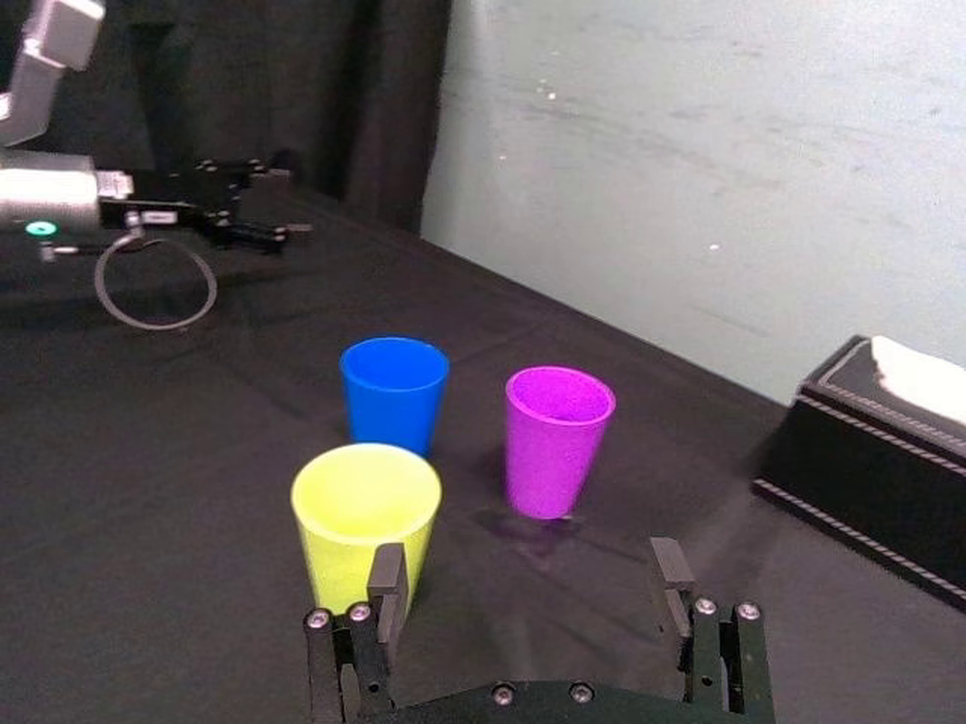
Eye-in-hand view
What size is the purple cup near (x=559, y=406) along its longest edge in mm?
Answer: Around 95 mm
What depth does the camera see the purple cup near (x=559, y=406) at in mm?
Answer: Around 392 mm
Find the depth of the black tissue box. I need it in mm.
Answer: Around 369 mm
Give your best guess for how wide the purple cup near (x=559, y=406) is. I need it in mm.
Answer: Around 55 mm
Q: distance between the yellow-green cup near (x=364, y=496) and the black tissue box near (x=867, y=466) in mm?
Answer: Around 308 mm
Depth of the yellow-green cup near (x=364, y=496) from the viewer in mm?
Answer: Around 300 mm
